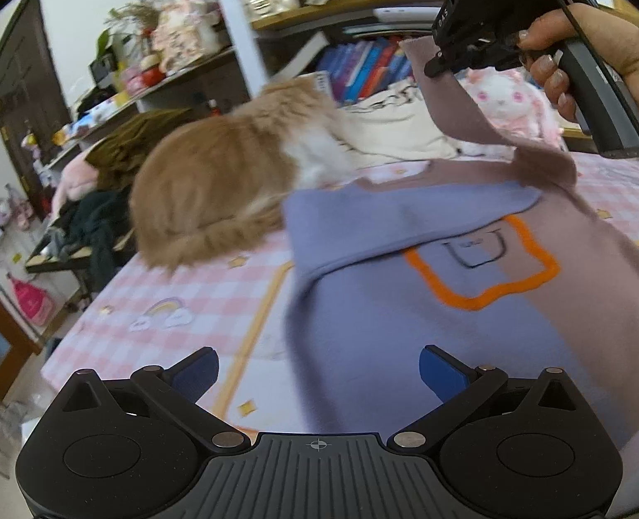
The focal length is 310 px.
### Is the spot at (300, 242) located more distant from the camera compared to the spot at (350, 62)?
Nope

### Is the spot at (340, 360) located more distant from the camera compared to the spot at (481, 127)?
Nope

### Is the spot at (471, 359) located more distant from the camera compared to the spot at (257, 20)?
Nope

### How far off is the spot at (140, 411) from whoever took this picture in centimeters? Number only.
7.6

